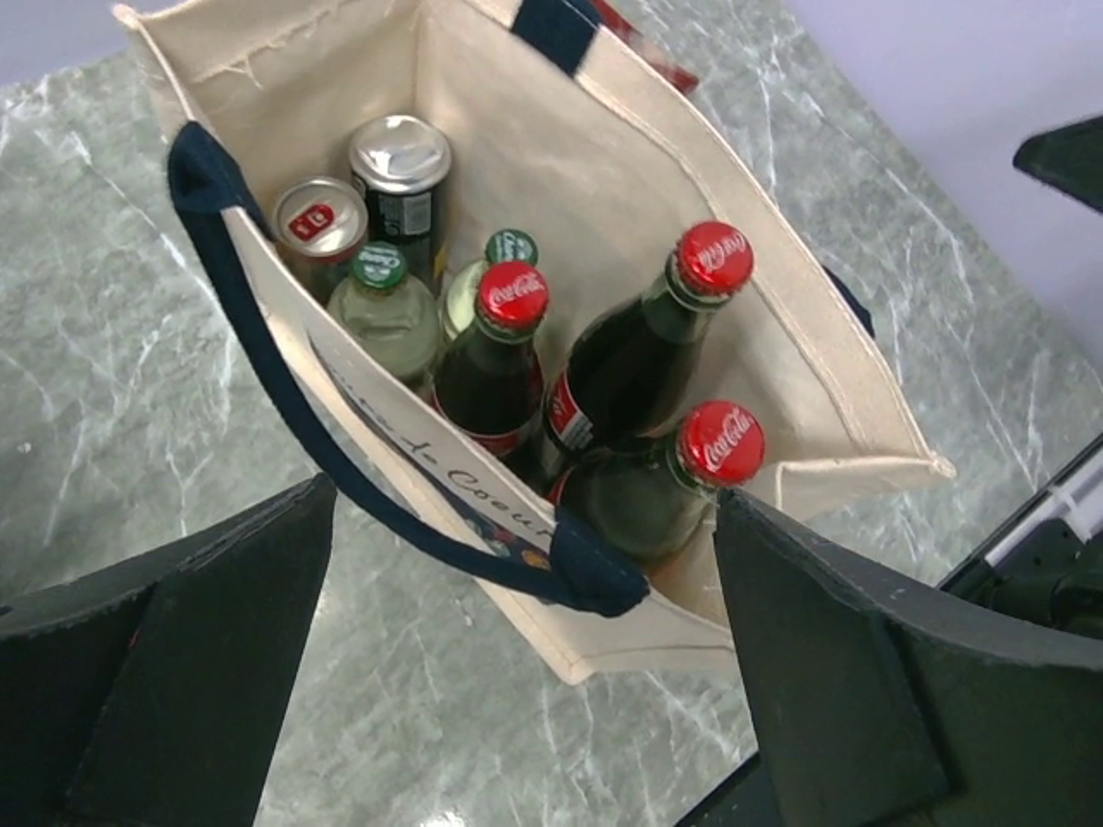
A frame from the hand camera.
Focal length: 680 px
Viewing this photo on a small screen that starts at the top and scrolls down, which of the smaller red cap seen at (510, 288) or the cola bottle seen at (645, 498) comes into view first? the smaller red cap
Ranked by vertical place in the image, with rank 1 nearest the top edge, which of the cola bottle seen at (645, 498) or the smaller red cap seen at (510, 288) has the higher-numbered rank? the cola bottle
